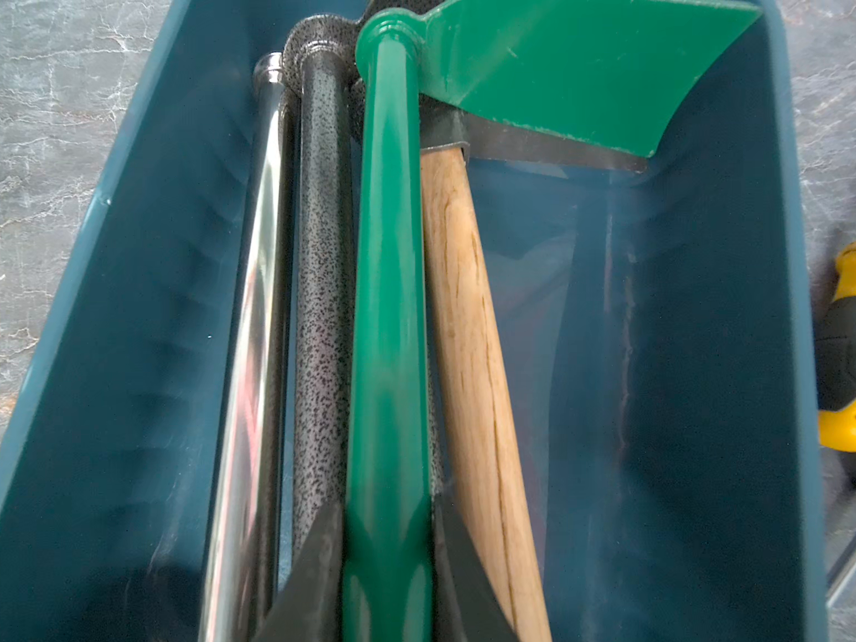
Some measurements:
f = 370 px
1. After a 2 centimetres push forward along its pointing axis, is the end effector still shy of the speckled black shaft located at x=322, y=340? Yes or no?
yes
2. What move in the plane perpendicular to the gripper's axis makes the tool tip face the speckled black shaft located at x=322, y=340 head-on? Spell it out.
two centimetres left, two centimetres up
